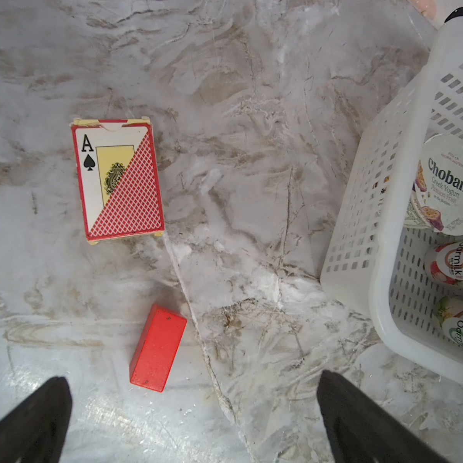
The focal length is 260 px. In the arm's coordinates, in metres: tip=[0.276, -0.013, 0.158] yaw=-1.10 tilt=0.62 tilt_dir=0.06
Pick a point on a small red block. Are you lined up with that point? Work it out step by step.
Small red block: pixel (161, 335)
Spot straight below the gripper: (155, 323)
Gap right in the picture ≈ 0.004 m
Gap up in the picture ≈ -0.009 m
Picture right, in the arm's axes = (cos(yaw), sin(yaw)) = (cos(-1.10), sin(-1.10)) = (0.454, -0.891)
Picture up, in the arm's axes = (-sin(yaw), cos(yaw)) = (0.891, 0.454)
Move = gap right × picture right + gap up × picture up = 0.004 × (0.454, -0.891) + (-0.009) × (0.891, 0.454) = (-0.006, -0.008) m
New position = tip + move = (0.276, -0.013) + (-0.006, -0.008) = (0.270, -0.021) m
Length of the move = √((-0.006)² + (-0.008)²) = 0.010 m
Lined up (within 0.02 m)? 0.010 < 0.02, so yes
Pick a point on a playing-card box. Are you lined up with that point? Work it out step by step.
Playing-card box: pixel (115, 148)
Spot straight below the gripper: (155, 323)
Gap right in the picture ≈ -0.034 m
Gap up in the picture ≈ 0.133 m
Picture right, in the arm's axes = (cos(yaw), sin(yaw)) = (cos(-1.10), sin(-1.10)) = (0.454, -0.891)
Picture up, in the arm's axes = (-sin(yaw), cos(yaw)) = (0.891, 0.454)
Move = gap right × picture right + gap up × picture up = -0.034 × (0.454, -0.891) + 0.133 × (0.891, 0.454) = (0.103, 0.091) m
New position = tip + move = (0.276, -0.013) + (0.103, 0.091) = (0.379, 0.078) m
Length of the move = √(0.103² + 0.091²) = 0.137 m
Lined up (within 0.02 m)? 0.137 ≥ 0.02, so no
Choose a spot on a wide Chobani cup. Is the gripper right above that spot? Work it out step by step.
Wide Chobani cup: pixel (447, 196)
Spot straight below the gripper: (155, 323)
Gap right in the picture ≈ 0.266 m
Gap up in the picture ≈ 0.102 m
Picture right, in the arm's axes = (cos(yaw), sin(yaw)) = (cos(-1.10), sin(-1.10)) = (0.454, -0.891)
Picture up, in the arm's axes = (-sin(yaw), cos(yaw)) = (0.891, 0.454)
Move = gap right × picture right + gap up × picture up = 0.266 × (0.454, -0.891) + 0.102 × (0.891, 0.454) = (0.212, -0.191) m
New position = tip + move = (0.276, -0.013) + (0.212, -0.191) = (0.488, -0.204) m
Length of the move = √(0.212² + (-0.191)²) = 0.285 m
Lined up (within 0.02 m)? 0.285 ≥ 0.02, so no
